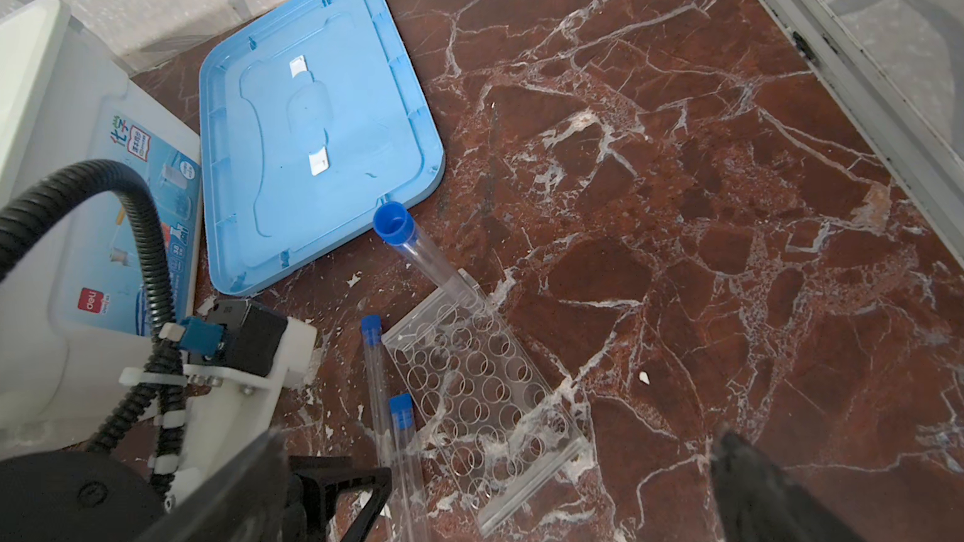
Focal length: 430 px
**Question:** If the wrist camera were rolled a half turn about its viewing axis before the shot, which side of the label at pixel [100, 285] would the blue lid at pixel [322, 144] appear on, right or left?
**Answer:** left

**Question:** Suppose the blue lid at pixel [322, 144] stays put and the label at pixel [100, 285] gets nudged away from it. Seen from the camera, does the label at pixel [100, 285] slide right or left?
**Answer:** left

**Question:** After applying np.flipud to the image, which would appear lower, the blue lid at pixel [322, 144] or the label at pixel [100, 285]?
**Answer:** the blue lid

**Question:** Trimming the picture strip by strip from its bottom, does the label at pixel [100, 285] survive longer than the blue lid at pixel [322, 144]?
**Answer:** no

